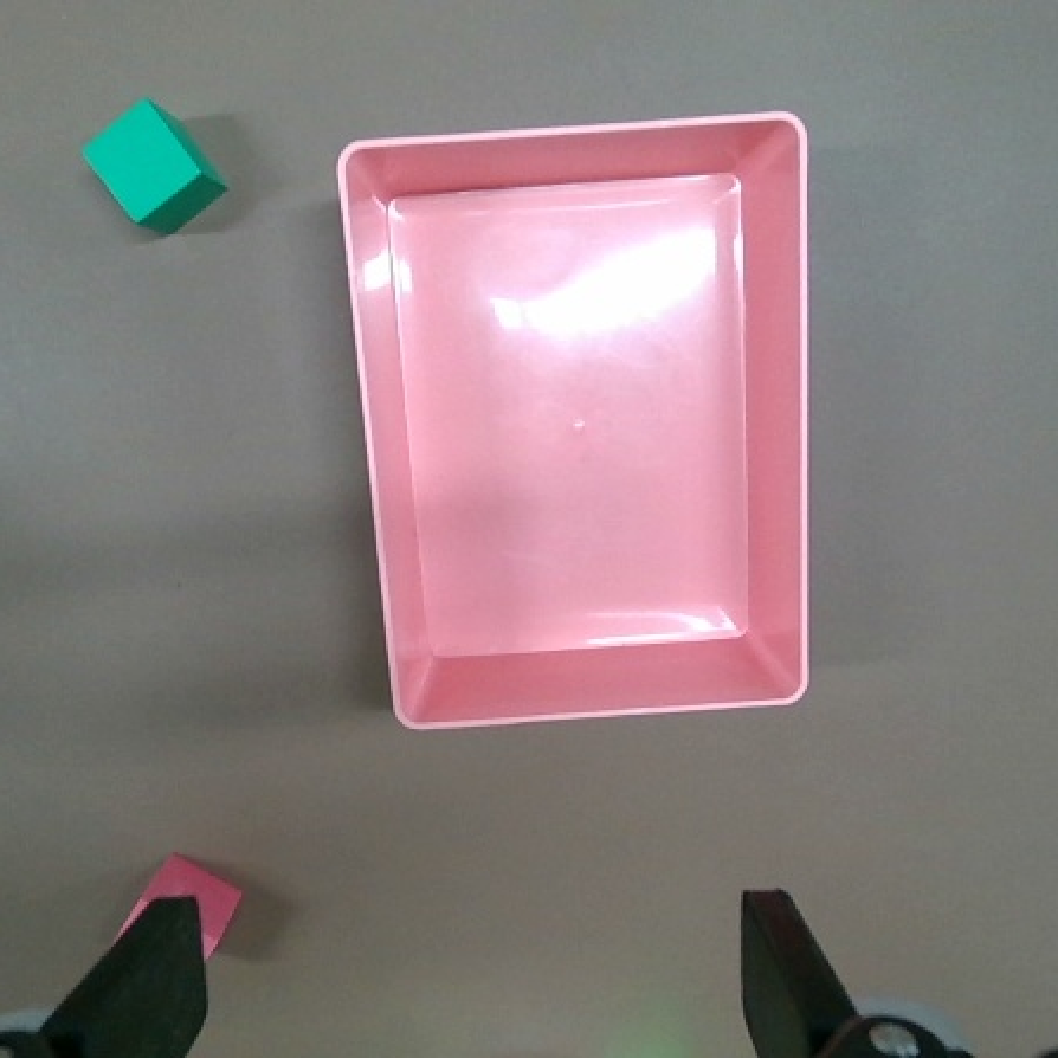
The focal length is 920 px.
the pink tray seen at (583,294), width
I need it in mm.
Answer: 242 mm
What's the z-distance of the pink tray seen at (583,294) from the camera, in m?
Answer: 0.573 m
